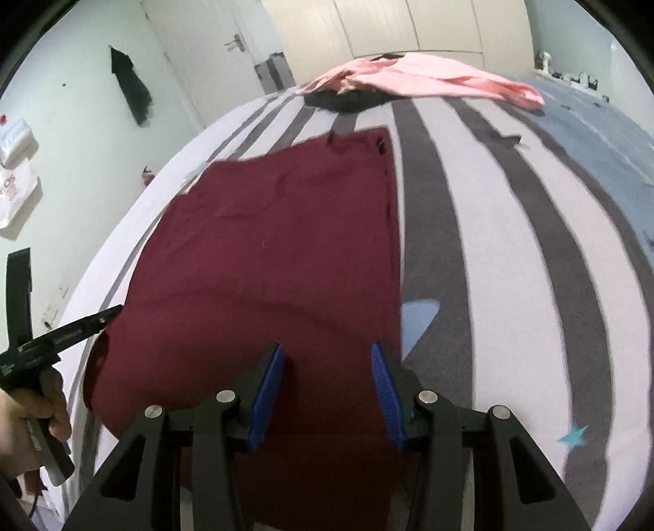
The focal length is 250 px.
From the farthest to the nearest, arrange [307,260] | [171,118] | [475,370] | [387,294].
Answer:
[171,118], [307,260], [387,294], [475,370]

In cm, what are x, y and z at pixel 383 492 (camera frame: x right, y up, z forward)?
(2.5, -9.0, 7.8)

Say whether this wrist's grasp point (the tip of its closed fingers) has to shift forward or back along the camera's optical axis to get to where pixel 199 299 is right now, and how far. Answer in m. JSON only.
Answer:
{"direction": "forward", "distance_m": 0.032}

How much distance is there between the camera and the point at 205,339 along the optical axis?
141mm

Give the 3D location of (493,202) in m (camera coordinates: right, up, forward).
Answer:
(0.131, 0.063, 0.159)

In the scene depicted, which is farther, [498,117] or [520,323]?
[498,117]

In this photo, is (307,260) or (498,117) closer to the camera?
(307,260)

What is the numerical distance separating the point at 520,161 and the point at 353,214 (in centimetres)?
19.8

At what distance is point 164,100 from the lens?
1463 millimetres

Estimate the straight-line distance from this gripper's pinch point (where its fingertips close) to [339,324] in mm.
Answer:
16

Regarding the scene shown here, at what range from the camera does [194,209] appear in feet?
0.819

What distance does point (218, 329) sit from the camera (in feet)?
0.471

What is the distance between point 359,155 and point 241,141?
0.348 metres

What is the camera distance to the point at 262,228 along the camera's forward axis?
7.42 inches

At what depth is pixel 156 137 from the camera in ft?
4.960

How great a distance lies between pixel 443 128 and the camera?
0.253 m

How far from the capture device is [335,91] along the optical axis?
0.457m

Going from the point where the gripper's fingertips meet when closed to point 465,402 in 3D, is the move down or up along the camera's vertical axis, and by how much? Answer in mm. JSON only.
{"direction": "down", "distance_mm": 19}

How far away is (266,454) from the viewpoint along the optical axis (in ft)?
0.321

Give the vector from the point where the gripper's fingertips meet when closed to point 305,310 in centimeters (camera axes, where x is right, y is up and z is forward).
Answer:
(-1.2, 2.1, 1.0)

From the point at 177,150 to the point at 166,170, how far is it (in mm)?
1711

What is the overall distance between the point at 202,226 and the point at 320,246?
0.433 feet

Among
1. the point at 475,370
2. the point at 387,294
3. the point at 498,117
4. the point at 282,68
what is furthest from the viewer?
the point at 282,68

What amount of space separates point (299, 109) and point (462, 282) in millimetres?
548

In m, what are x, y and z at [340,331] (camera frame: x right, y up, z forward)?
(0.007, -0.025, 0.128)

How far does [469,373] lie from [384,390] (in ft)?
0.163

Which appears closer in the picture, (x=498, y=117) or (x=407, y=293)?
(x=407, y=293)
